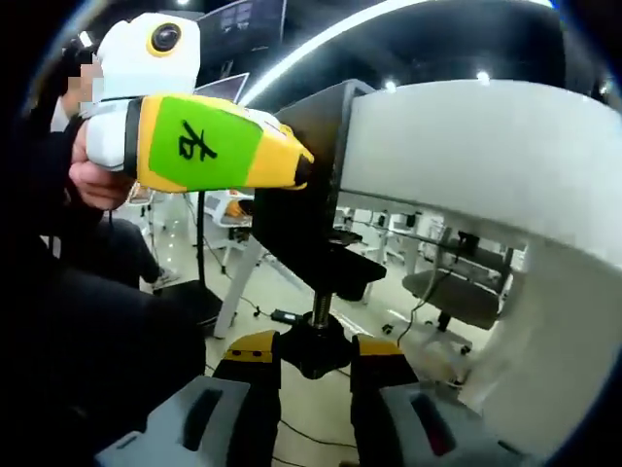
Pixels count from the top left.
Which is at a greater distance from the camera, the point at (243, 308) or the threaded screw near (321, 306)? Use a full sentence. -> Of the point at (243, 308) and the threaded screw near (321, 306), the more remote from the camera is the point at (243, 308).
please estimate depth for the point at (200, 308)
Use cm. Use a full sentence. -> The point at (200, 308) has a depth from the camera of 85 cm.
Could you estimate how far the black knob near (313, 341) is from the camera, in cm? Use a full sentence. -> The black knob near (313, 341) appears at a camera distance of 9 cm.
Find the real distance, not the image one, between the threaded screw near (321, 306) and the point at (259, 280). Use cm. Use a full sentence. -> Measured point to point, the threaded screw near (321, 306) and the point at (259, 280) are 150 cm apart.
Please tell me the depth of the point at (377, 316) as seen from the camera. Use cm. Tell me briefly. -> The point at (377, 316) sits 127 cm from the camera.
Need to know if the point at (245, 213) is further from the camera than the point at (320, 301). -> Yes.
How far back from the lens is the point at (269, 318), in cm? Use a full sentence. -> From the viewpoint of this photo, the point at (269, 318) is 106 cm away.
